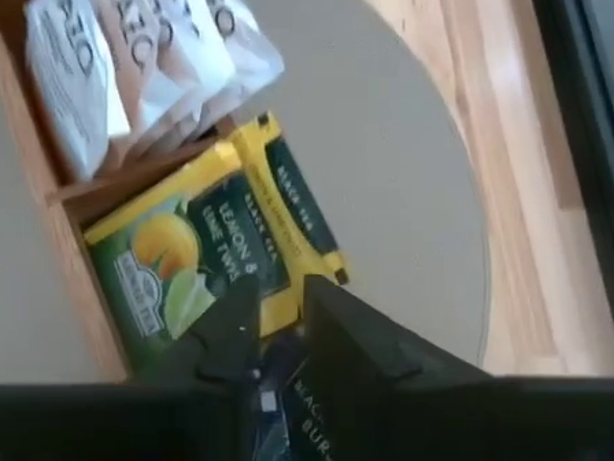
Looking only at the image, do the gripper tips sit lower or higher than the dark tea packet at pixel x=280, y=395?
higher
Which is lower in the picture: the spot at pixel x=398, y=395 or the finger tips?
the spot at pixel x=398, y=395
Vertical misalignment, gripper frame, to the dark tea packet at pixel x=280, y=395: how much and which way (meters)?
0.039 m down
